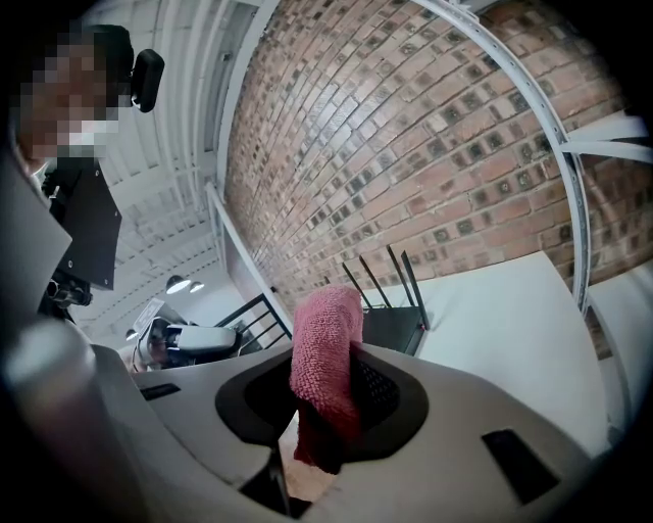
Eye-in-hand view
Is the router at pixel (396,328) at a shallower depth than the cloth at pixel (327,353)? No
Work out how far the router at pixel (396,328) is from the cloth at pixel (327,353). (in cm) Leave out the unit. 35.1
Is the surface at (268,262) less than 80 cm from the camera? No
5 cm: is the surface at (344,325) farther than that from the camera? Yes
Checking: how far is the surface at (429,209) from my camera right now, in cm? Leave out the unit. 42.9
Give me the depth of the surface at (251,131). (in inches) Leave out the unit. 32.7
